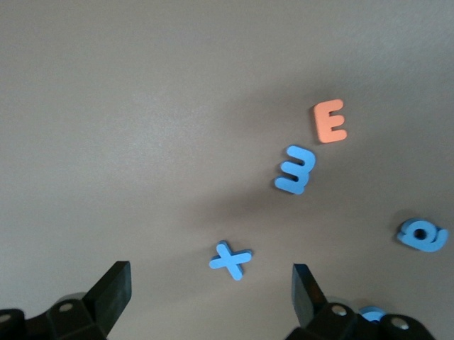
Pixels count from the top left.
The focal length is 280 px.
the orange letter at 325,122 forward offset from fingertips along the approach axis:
59 millimetres
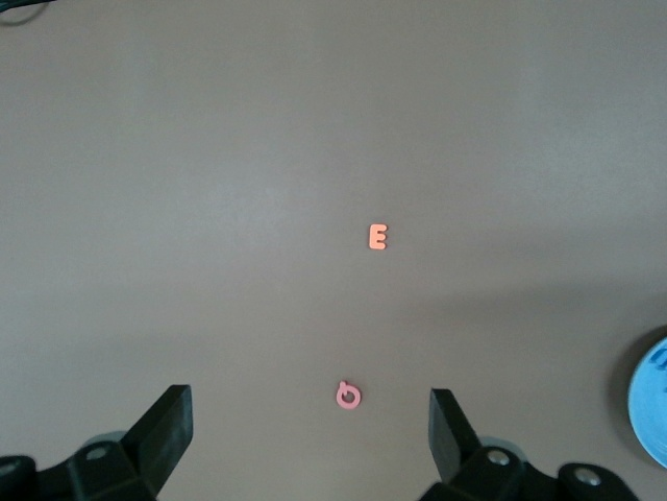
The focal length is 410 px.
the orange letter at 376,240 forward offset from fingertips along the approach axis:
367 millimetres
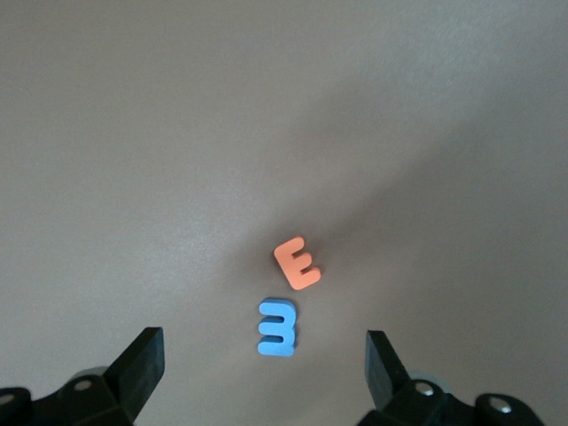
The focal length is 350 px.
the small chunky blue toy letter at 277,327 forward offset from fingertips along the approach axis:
63 millimetres
